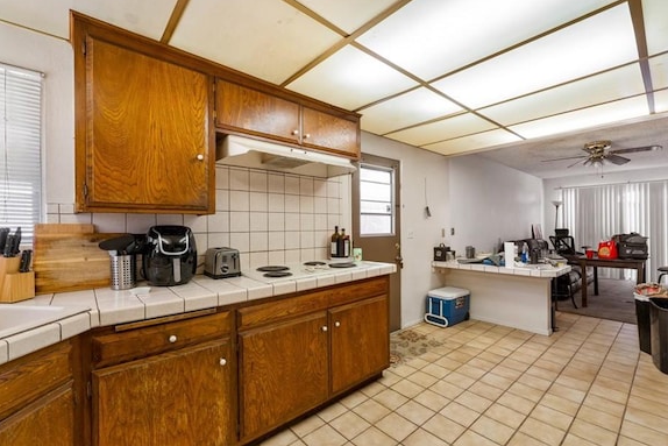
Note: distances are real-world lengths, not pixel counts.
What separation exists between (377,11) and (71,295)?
6.60ft

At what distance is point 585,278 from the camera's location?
4337 mm

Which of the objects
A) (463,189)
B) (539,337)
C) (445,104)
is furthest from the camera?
(463,189)

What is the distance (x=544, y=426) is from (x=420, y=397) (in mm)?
735

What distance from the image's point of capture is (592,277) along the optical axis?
555 centimetres

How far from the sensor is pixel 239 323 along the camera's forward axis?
1.54 meters

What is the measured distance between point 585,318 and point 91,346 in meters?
5.07

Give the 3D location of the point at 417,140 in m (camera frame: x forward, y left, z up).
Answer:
(3.42, -0.96, 0.95)

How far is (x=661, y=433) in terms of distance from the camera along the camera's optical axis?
67.0 inches

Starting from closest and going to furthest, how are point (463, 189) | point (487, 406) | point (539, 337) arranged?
point (487, 406) < point (539, 337) < point (463, 189)

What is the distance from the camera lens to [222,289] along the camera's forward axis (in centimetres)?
155

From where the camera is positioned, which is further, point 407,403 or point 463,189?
point 463,189

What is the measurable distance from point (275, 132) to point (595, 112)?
9.27 ft

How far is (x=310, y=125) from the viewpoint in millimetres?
2251

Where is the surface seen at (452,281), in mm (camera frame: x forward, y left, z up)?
(4074, -1637, -811)

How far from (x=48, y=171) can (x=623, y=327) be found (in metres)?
5.48

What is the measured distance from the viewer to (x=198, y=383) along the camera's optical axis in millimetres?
1407

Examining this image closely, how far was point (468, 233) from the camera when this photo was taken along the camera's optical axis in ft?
15.3

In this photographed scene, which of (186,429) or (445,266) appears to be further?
(445,266)

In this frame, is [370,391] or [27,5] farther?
[370,391]

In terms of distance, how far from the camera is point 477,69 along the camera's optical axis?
1.89 m

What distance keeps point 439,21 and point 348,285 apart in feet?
5.28

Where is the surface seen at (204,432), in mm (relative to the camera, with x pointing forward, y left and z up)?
(1416, 636, -1027)
